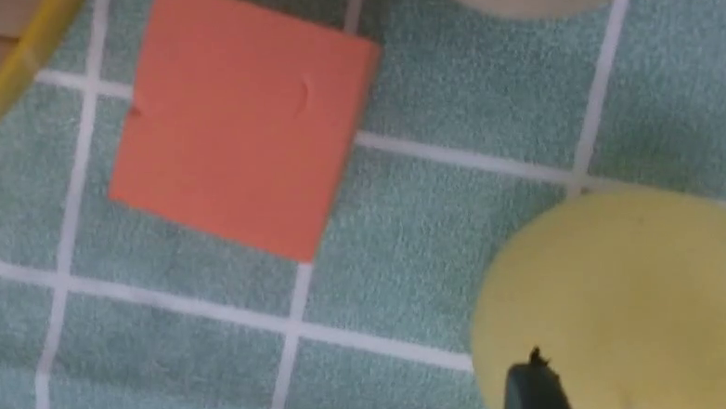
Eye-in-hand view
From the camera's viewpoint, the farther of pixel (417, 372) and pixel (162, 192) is pixel (417, 372).
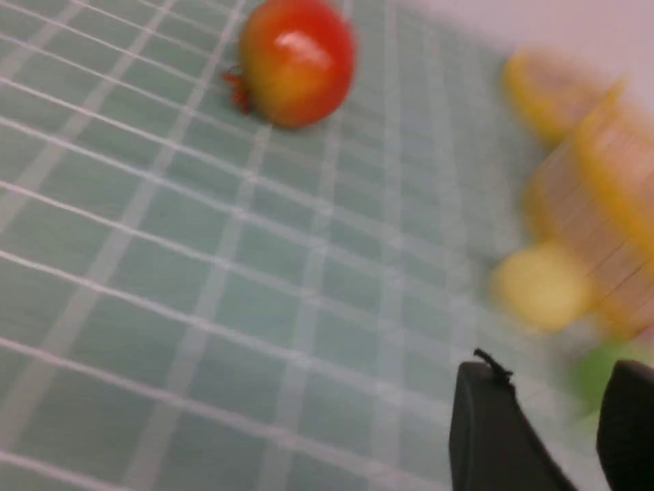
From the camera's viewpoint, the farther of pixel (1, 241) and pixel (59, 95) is pixel (59, 95).
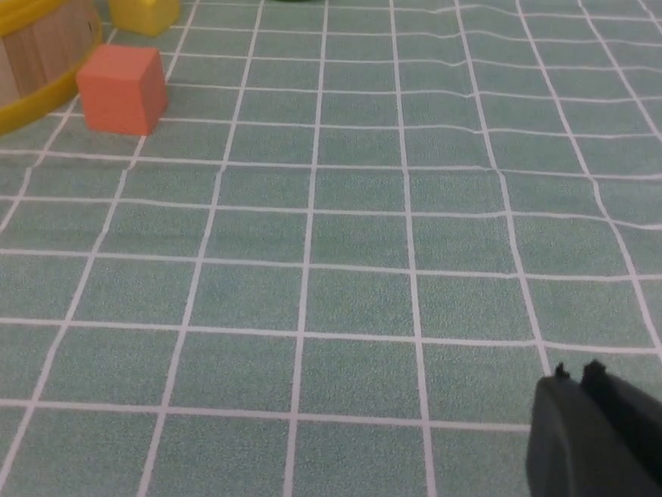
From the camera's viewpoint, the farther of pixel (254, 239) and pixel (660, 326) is pixel (254, 239).
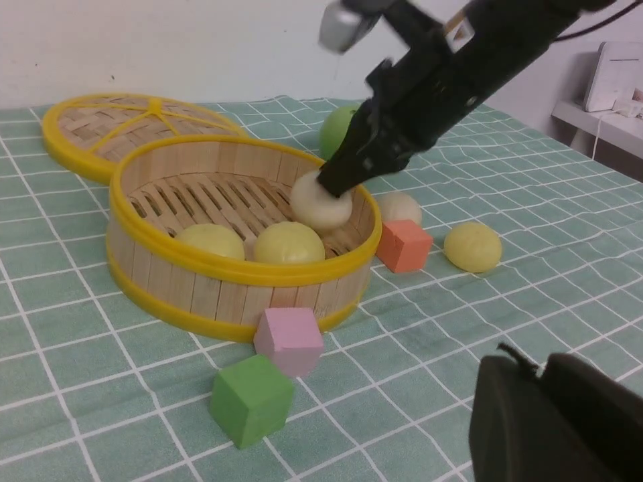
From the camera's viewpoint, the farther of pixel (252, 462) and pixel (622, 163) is pixel (622, 163).
